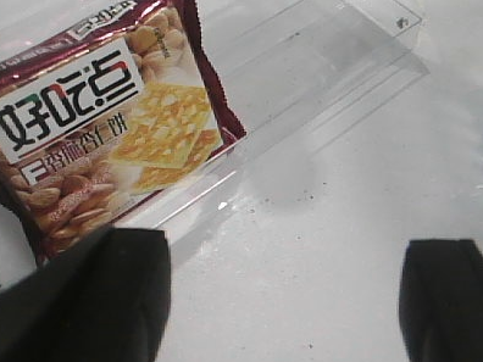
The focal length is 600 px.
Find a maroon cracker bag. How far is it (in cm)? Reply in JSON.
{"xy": [96, 117], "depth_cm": 32.2}
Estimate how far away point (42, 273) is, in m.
0.09
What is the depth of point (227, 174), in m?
0.41
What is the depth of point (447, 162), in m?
0.42
